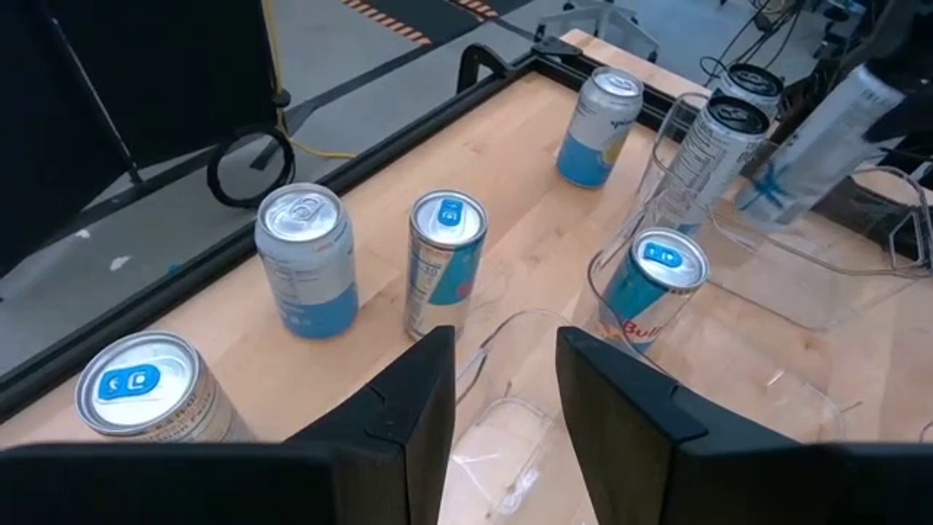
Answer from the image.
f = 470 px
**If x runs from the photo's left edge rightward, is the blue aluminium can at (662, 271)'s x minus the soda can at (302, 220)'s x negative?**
no

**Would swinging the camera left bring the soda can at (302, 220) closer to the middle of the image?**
yes

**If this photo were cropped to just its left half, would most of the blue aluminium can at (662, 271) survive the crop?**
no

